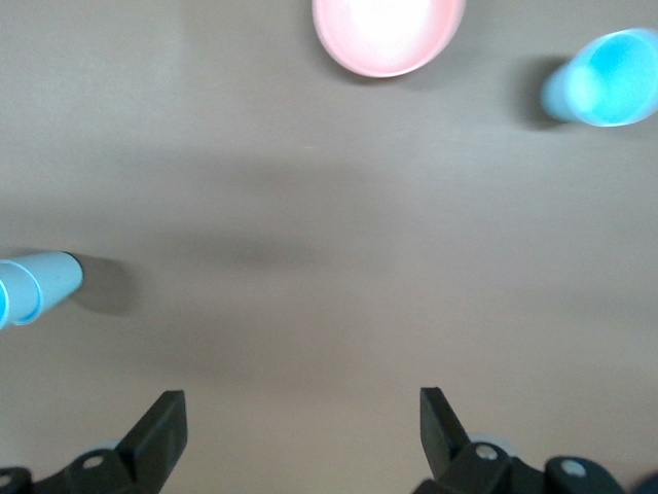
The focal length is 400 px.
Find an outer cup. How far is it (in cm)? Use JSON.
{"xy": [607, 87], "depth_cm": 39.0}
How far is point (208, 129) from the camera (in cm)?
46.4
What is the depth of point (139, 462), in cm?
11.4
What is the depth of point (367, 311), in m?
0.50
